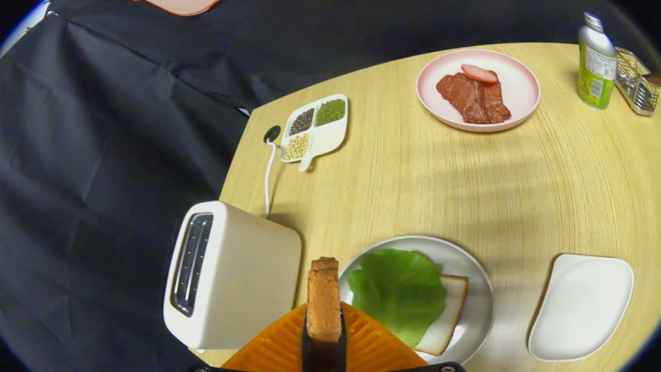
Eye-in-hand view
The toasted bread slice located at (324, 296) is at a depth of 11.4 centimeters.
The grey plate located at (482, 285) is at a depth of 21.9 centimeters.
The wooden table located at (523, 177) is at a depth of 25.9 centimeters.
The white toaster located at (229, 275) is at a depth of 26.4 centimeters.
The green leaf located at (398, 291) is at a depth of 26.1 centimeters.
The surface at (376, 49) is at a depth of 55.0 centimeters.
